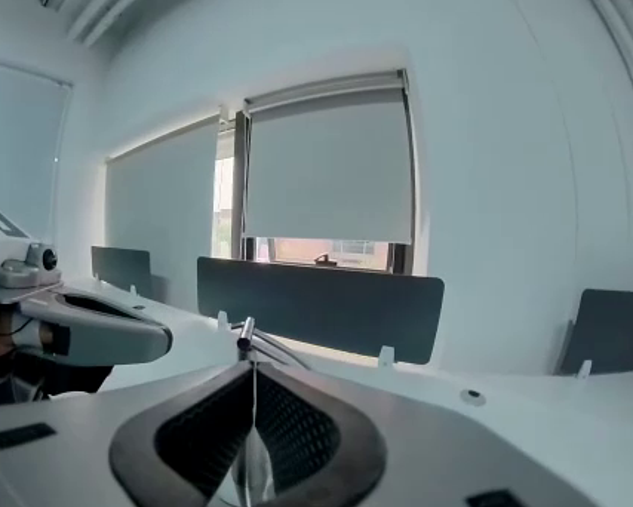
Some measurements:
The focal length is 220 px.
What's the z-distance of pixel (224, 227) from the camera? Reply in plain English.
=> From where the picture was taken, pixel (224, 227) is about 106.2 cm away.
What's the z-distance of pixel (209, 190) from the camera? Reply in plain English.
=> From where the picture was taken, pixel (209, 190) is about 99.4 cm away.
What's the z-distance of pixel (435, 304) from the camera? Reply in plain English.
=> From where the picture was taken, pixel (435, 304) is about 56.3 cm away.
